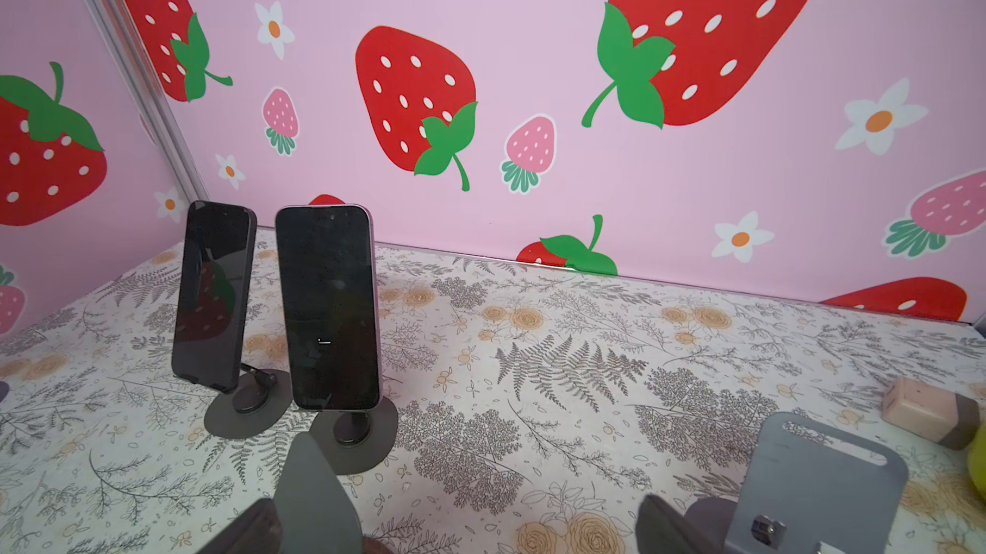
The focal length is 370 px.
The stand at 248,408 lies to the gripper's left.
To be in line with the black phone at 324,236, the fingertips should slide 9.3 centimetres left.
Along where the gripper points, the separation between its tips and the black phone at 324,236 is 19.9 centimetres.
Going by the hand-eye camera, the hand must shift toward the black phone at 324,236 up.
From the viewpoint of this photo, the stand at 248,408 is 35.9 centimetres away.
